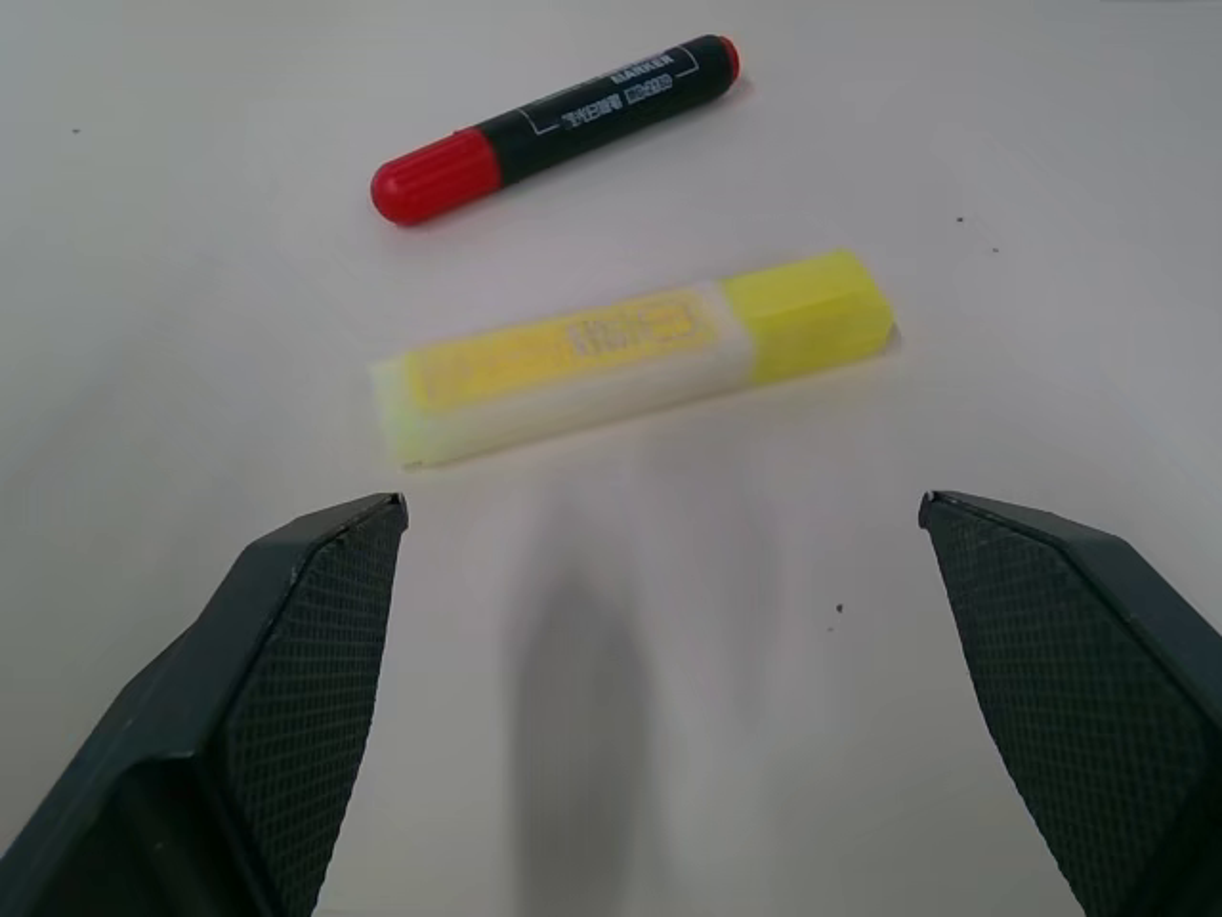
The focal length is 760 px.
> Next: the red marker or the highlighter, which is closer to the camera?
highlighter
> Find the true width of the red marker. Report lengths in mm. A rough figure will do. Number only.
16
